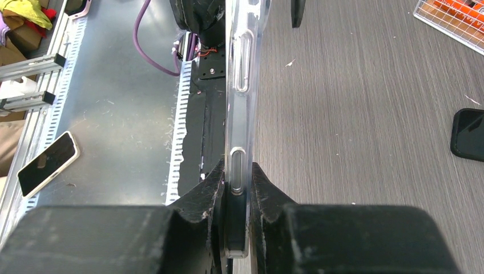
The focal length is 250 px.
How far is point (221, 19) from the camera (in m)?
0.487
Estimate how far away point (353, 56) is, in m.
0.452
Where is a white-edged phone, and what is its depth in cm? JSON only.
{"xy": [46, 162], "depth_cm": 57.0}
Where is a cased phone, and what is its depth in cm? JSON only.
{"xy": [240, 68], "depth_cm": 8.5}
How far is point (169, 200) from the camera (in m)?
0.465
